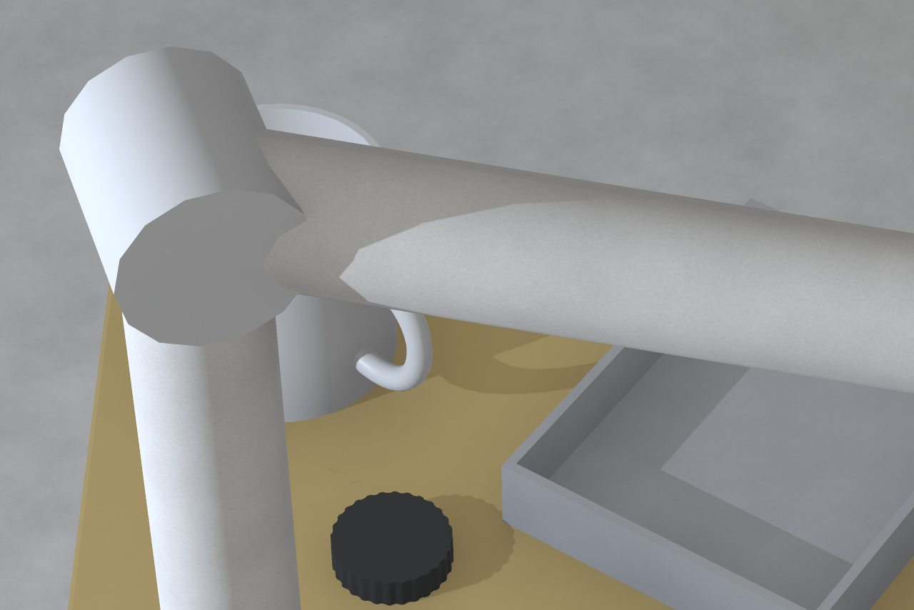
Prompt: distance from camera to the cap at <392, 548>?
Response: ~1.36m

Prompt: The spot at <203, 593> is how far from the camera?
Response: ~1.01m

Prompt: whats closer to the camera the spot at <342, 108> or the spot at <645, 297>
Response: the spot at <645, 297>

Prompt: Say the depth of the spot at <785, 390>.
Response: ~1.43m

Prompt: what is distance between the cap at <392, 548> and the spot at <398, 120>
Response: ~1.51m

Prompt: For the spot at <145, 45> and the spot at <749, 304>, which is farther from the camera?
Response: the spot at <145, 45>

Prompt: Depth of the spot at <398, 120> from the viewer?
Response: ~2.86m

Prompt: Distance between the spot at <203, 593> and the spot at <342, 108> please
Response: ~1.87m

